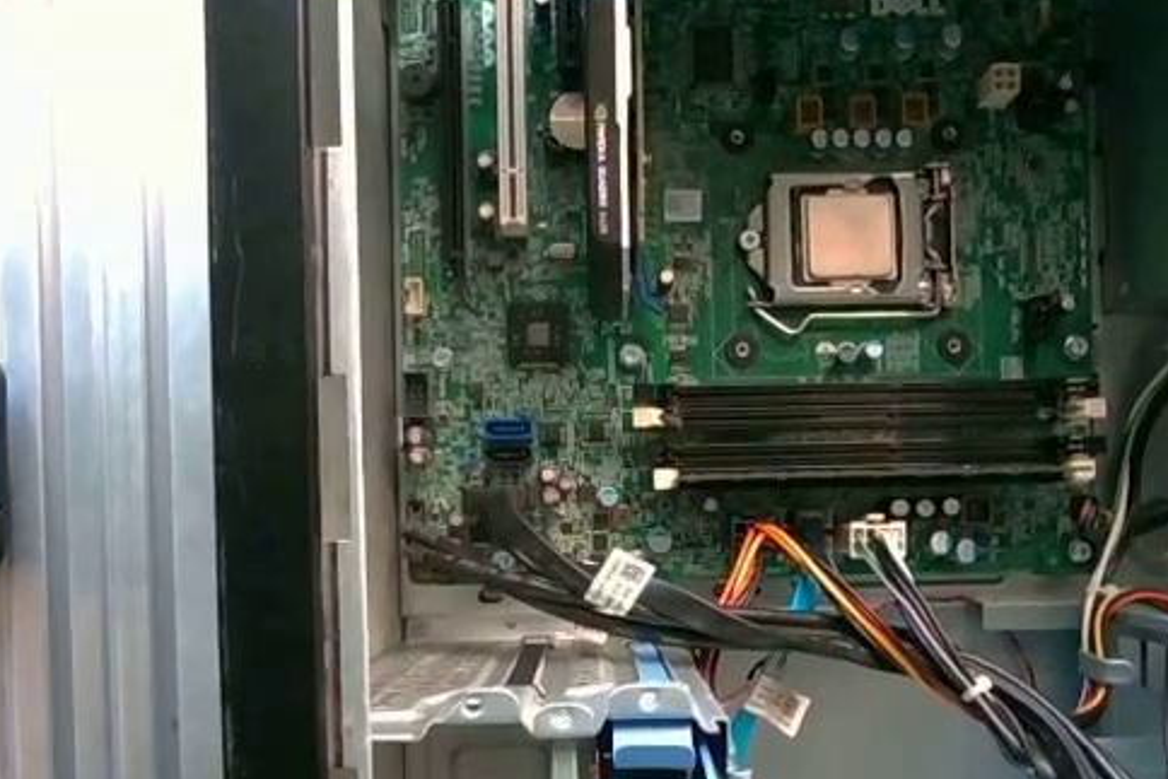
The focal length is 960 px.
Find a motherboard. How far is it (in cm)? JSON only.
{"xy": [746, 194], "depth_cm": 33.4}
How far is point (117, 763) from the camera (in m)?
0.354
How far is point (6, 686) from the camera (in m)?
0.353
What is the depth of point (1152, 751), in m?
0.287
